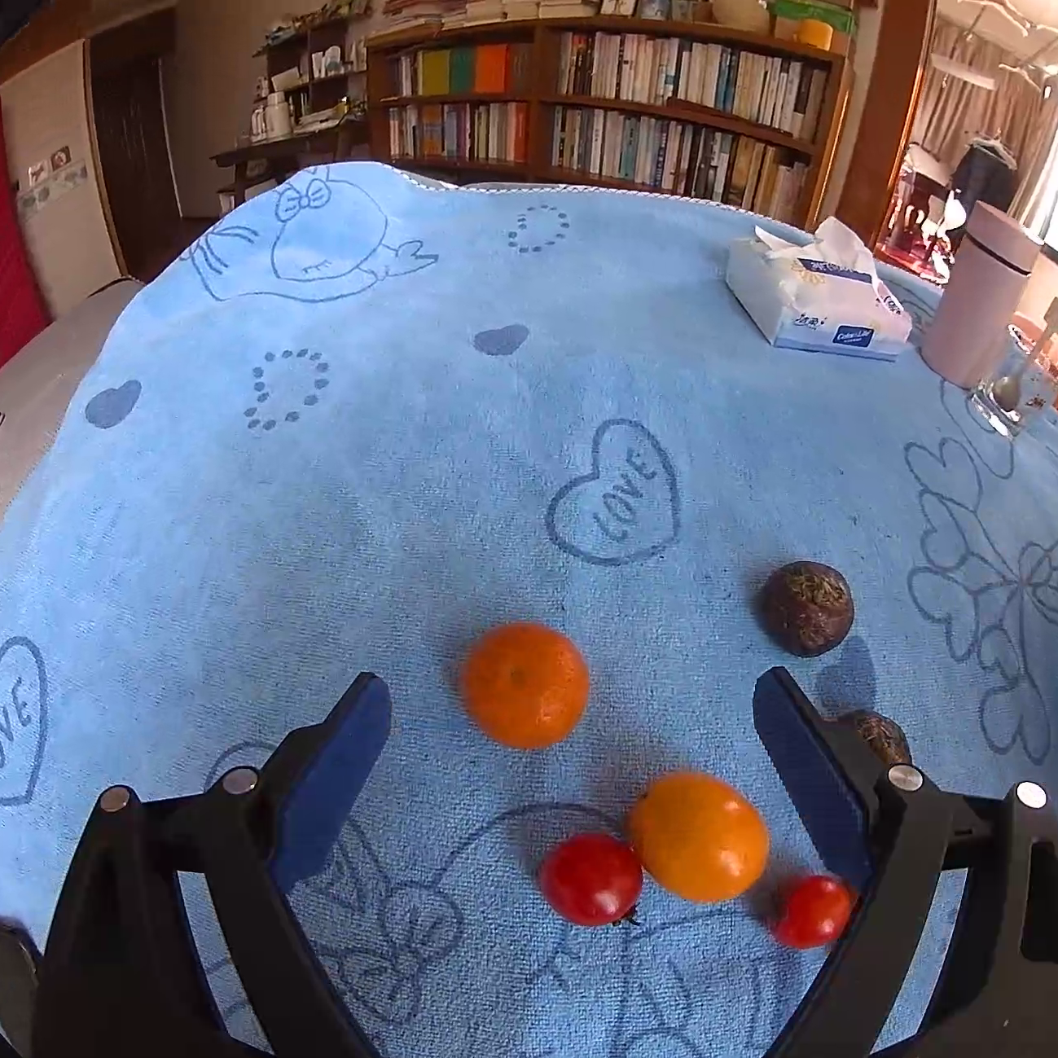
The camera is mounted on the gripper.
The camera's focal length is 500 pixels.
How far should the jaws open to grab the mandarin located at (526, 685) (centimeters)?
3.9cm

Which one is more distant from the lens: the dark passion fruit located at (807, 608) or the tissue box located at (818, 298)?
The tissue box is further.

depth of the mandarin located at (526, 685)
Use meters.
Maybe 0.138m.

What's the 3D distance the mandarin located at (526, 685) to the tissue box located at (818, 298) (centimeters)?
It comes to 30.1cm.

